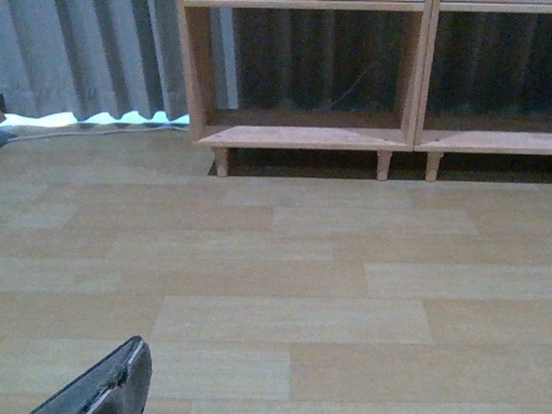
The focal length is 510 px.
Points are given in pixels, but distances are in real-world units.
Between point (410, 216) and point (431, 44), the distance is 448 mm.
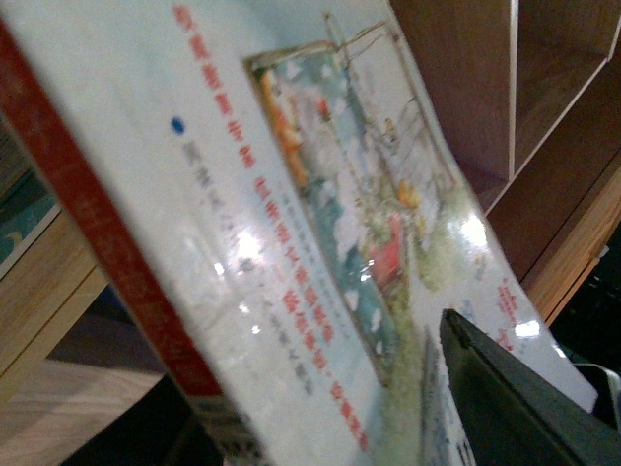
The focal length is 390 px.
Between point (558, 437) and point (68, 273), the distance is 268 mm.
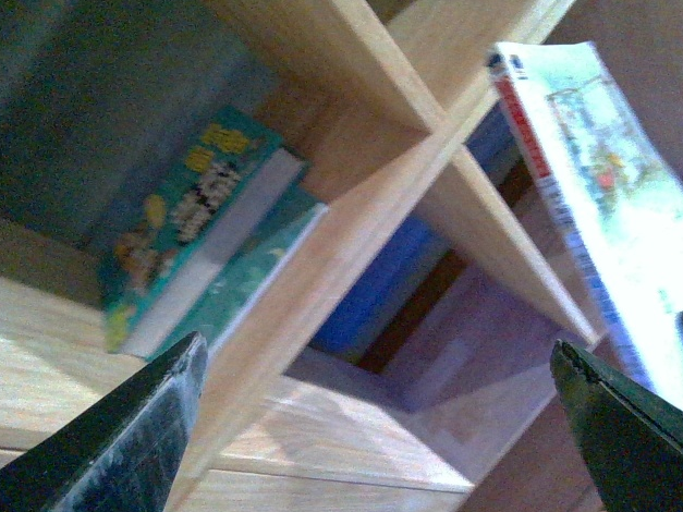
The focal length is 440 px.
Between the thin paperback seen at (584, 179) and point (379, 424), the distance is 608 mm.
